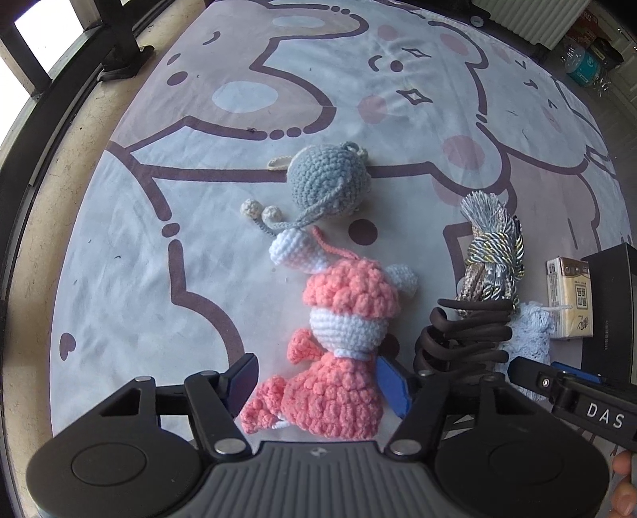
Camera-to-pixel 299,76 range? ~24.1 cm
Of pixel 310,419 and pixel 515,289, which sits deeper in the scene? pixel 515,289
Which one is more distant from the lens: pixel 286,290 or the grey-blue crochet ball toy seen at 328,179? pixel 286,290
